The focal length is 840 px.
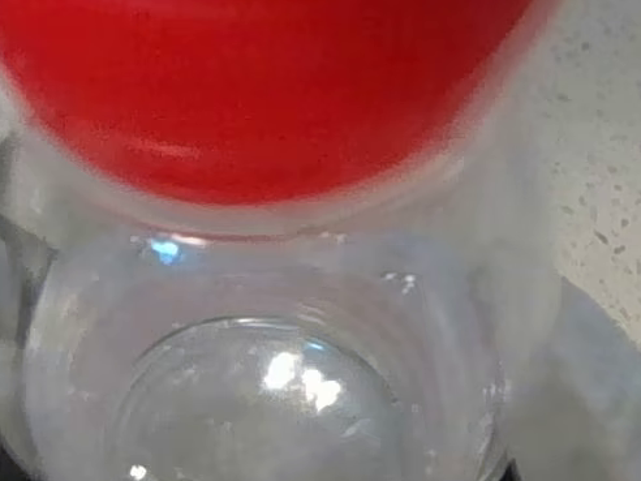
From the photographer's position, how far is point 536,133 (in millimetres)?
292

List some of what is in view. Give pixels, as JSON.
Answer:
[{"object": "clear red-capped water bottle", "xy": [250, 449]}]

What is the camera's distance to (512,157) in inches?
11.18

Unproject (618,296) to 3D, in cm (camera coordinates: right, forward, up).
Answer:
(8.6, 26.8, -1.7)

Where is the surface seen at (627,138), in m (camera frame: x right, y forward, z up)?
(0.096, 0.295, 0.032)

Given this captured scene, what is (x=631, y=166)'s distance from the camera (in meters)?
0.290

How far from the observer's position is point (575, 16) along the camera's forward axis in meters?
0.320

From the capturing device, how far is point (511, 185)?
0.914 ft

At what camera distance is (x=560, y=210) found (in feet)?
0.919

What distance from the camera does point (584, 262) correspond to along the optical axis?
0.272 m

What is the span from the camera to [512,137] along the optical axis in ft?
0.949
